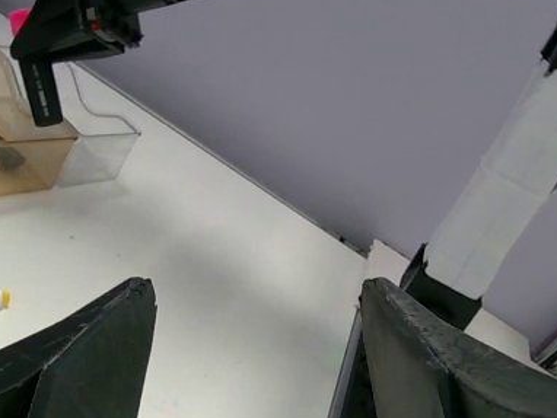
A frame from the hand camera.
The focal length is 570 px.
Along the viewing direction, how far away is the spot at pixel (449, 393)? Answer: Estimated at 74mm.
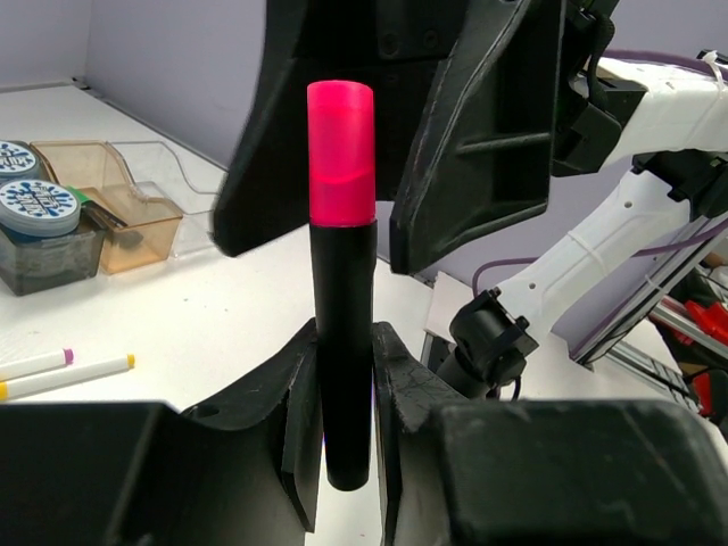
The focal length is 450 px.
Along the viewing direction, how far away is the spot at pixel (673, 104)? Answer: Estimated at 301mm.
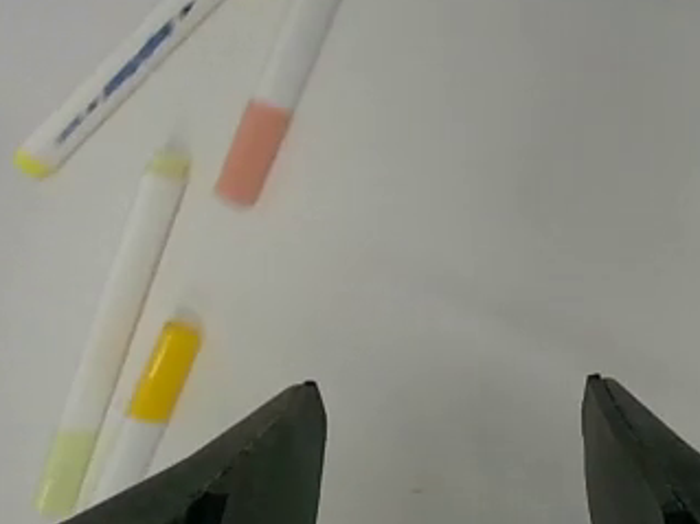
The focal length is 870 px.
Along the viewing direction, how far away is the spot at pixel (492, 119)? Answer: Estimated at 233mm.
